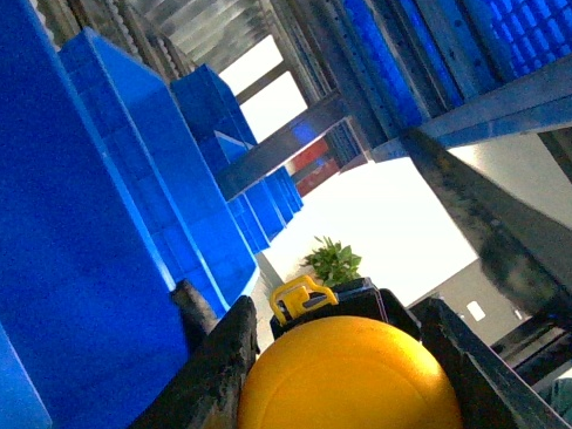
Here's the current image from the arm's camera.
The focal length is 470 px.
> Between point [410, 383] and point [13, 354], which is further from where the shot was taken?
Point [13, 354].
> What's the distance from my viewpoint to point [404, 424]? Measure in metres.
0.072 m.
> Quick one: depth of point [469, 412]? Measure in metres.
0.073 m.
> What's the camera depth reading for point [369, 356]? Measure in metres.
0.074 m.
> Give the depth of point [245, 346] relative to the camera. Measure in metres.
0.083 m.
